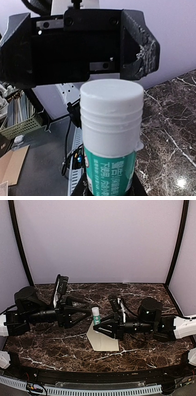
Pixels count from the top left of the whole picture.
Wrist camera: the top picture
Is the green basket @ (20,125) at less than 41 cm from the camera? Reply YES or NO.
NO

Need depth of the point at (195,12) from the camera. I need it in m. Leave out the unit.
0.549

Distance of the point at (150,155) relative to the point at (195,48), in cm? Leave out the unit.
56.1

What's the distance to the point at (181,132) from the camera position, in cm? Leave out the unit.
38.8

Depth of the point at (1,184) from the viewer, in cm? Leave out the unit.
46.5

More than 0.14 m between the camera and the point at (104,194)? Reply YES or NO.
NO

